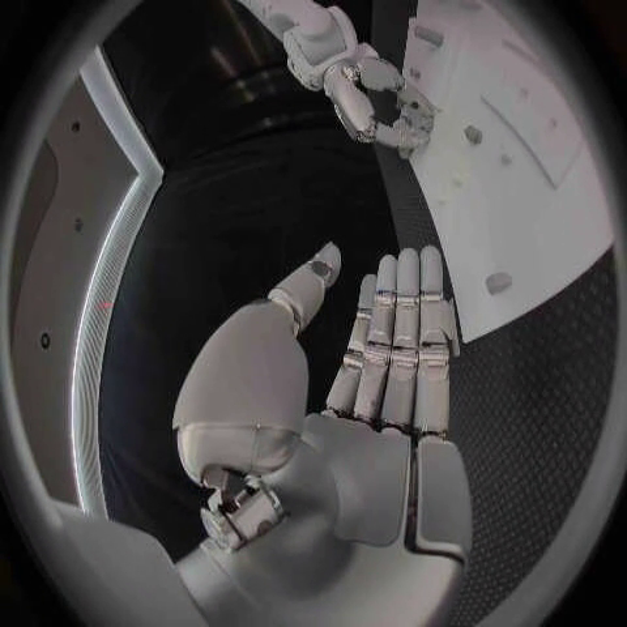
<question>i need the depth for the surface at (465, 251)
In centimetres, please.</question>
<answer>The distance between the lens and the surface at (465, 251) is 17.2 cm.</answer>
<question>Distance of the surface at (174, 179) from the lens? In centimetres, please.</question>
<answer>The image puts the surface at (174, 179) at a depth of 122.4 cm.</answer>
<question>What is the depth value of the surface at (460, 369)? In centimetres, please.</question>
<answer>The scene depth at the surface at (460, 369) is 19.3 cm.</answer>
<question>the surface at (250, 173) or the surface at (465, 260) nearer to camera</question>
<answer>Checking the surface at (250, 173) against the surface at (465, 260), the one with less depth is the surface at (465, 260).</answer>
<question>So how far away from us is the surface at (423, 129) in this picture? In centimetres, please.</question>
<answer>Along the camera's viewing axis, the surface at (423, 129) is 19.9 cm out.</answer>
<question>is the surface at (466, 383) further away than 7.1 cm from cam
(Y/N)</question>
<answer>Y</answer>
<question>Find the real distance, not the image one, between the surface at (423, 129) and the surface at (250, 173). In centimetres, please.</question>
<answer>The distance of the surface at (423, 129) from the surface at (250, 173) is about 117.3 cm.</answer>
